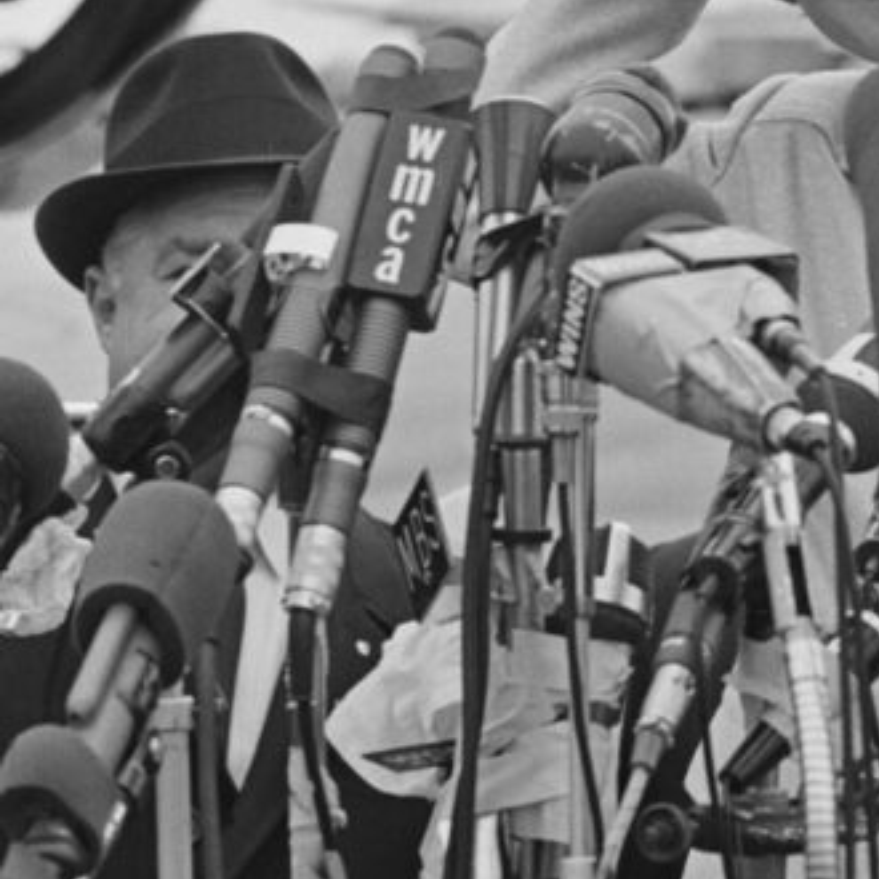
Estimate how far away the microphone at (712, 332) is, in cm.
214.3
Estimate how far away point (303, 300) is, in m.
2.369
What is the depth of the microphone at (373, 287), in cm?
239.5
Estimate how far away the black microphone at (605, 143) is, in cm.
251.6
